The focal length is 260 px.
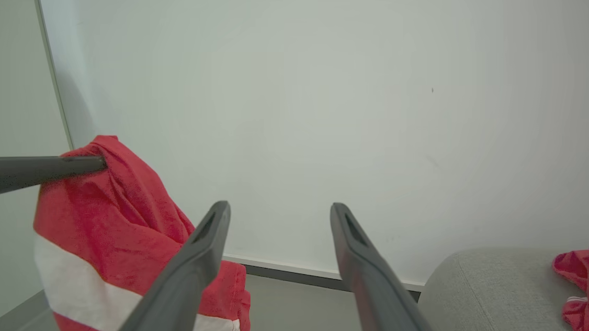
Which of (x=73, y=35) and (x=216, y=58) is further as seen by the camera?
(x=73, y=35)

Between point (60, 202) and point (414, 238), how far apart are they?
0.74 metres

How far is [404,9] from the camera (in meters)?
0.58

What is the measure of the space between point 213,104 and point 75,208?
60.4 cm

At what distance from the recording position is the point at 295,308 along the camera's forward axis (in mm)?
723

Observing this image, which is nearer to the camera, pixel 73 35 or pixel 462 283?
pixel 462 283

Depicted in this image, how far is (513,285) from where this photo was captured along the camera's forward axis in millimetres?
333

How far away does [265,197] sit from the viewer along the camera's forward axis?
0.78 metres

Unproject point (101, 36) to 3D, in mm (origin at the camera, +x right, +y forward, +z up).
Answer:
(-592, 779, 396)

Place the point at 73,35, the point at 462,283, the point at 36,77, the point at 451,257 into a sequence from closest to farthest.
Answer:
the point at 462,283
the point at 451,257
the point at 36,77
the point at 73,35

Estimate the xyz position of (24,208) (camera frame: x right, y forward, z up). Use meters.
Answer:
(-0.749, 0.638, -0.114)

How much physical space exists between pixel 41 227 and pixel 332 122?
0.60m

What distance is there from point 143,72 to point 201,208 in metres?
0.46

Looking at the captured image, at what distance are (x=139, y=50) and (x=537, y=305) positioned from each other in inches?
40.36

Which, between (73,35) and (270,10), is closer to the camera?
(270,10)

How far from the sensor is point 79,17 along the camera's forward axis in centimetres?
77.7

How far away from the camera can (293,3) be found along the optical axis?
633mm

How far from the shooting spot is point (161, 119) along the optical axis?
2.643 feet

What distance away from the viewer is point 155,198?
0.23 metres

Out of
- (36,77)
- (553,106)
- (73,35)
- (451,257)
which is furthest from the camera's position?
(73,35)

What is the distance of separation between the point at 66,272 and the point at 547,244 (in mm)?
919

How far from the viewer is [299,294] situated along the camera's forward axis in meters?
0.78

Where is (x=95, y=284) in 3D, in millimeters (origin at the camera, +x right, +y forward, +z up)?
(-153, 177, -90)
